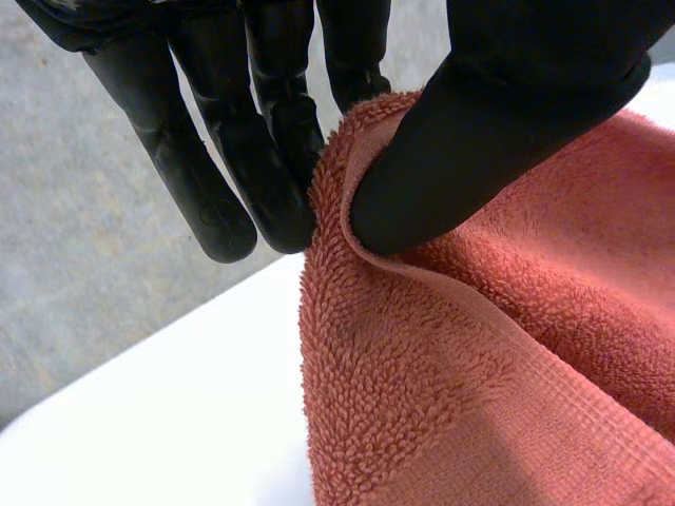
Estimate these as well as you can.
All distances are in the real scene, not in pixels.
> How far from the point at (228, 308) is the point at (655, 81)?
75.5 cm
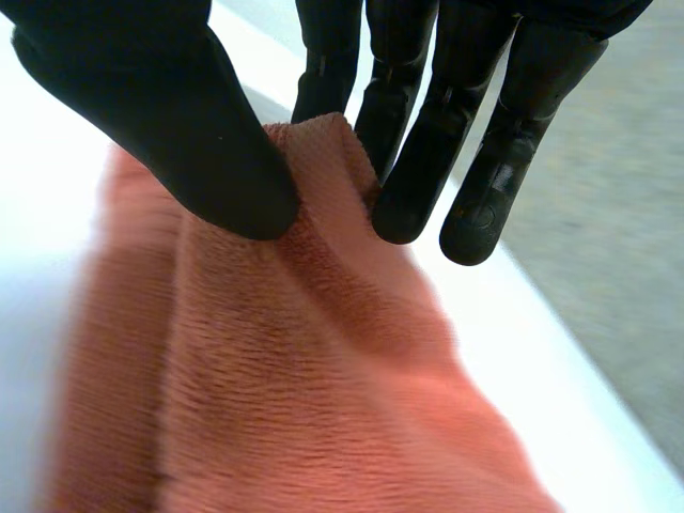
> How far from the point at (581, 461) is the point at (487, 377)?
11.0 cm
